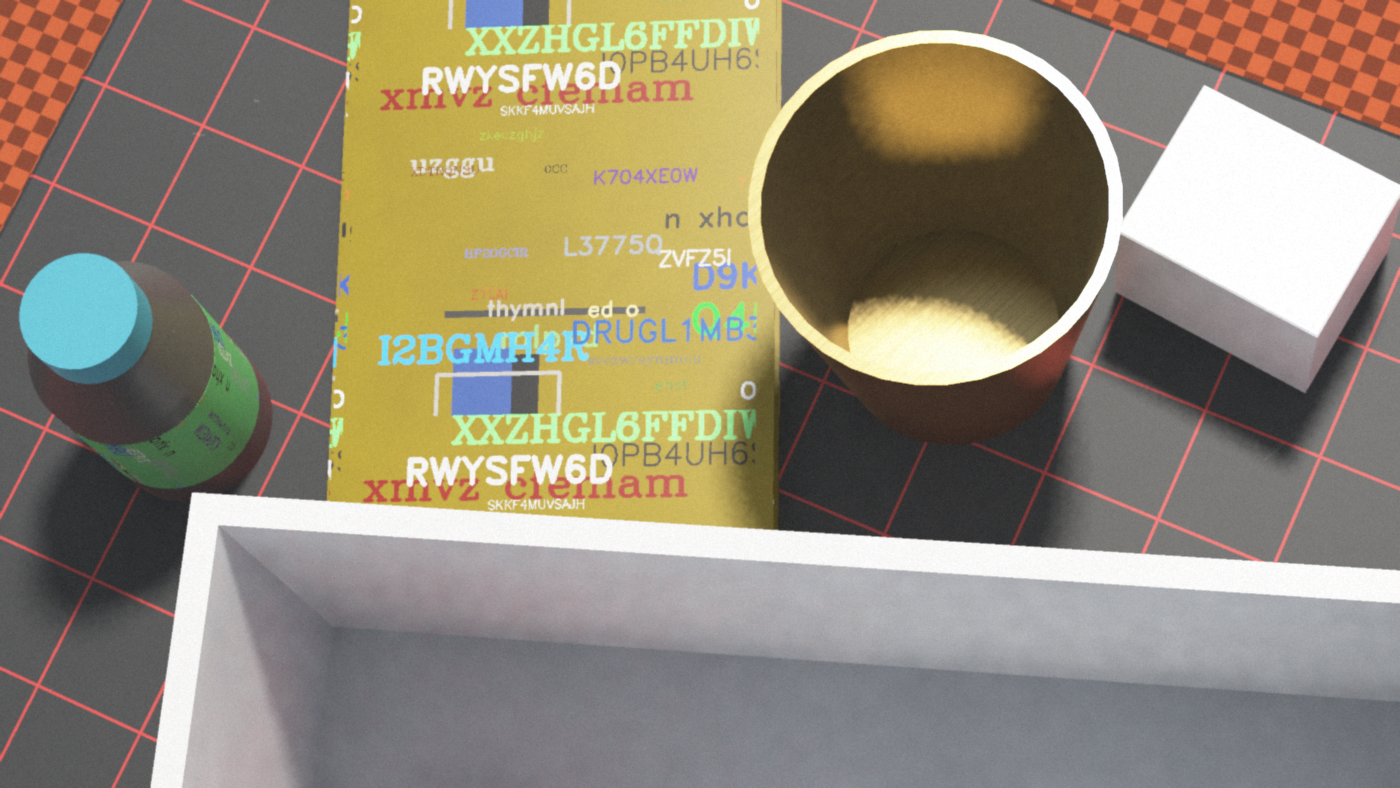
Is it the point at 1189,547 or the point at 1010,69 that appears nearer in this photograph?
the point at 1010,69

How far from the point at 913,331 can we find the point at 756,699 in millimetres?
108

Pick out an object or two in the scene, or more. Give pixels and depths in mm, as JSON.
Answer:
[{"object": "block", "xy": [1255, 238], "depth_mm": 808}, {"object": "cup", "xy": [938, 228], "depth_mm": 868}]

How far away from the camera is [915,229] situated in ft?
2.839

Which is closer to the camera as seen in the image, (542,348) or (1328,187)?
(1328,187)

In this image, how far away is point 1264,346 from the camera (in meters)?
0.830

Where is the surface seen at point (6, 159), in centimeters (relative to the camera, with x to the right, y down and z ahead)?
(-39.6, -13.4, 182.1)

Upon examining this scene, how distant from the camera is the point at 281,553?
773mm

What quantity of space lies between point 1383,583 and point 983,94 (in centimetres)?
16.5

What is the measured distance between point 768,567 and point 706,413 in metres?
0.121

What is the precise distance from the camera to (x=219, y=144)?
0.906 meters

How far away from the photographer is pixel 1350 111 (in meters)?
1.731

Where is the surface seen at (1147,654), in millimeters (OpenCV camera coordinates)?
(111, 65, 792)

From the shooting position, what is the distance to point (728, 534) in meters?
0.733

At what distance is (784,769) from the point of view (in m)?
0.834

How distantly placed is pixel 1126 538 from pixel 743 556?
0.500 feet

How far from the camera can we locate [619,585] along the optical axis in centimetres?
77.2

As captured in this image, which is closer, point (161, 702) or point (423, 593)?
point (423, 593)
